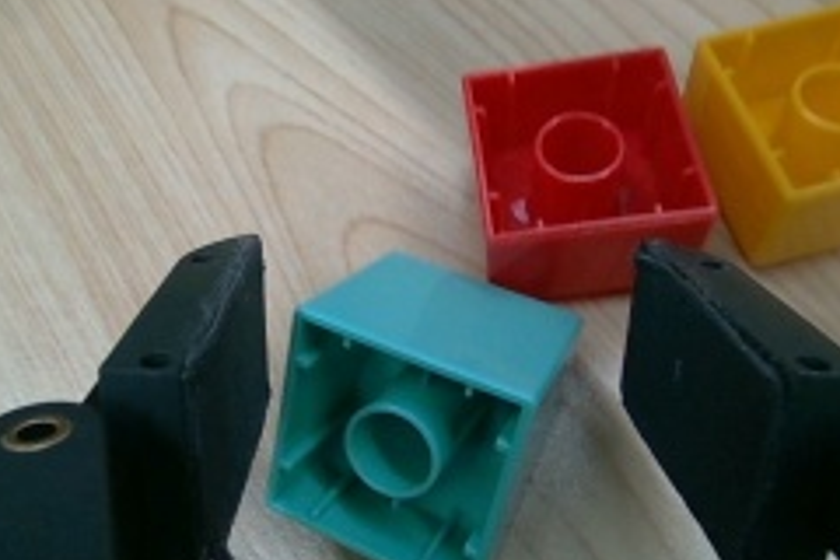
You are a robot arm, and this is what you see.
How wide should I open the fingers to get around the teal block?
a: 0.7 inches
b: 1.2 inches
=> b
